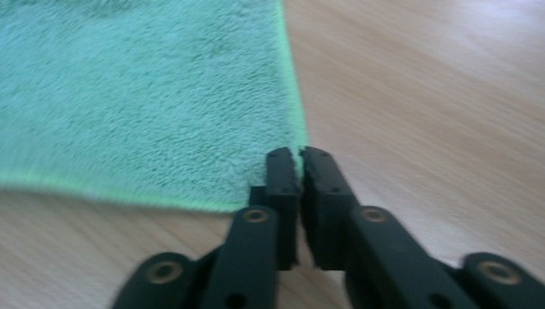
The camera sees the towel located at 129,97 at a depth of 4.6 in.
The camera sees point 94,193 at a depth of 4.0 in.
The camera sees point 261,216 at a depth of 2.7 in.
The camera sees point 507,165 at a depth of 4.6 in.
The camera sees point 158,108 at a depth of 4.5 in.
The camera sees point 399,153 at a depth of 4.7 in.
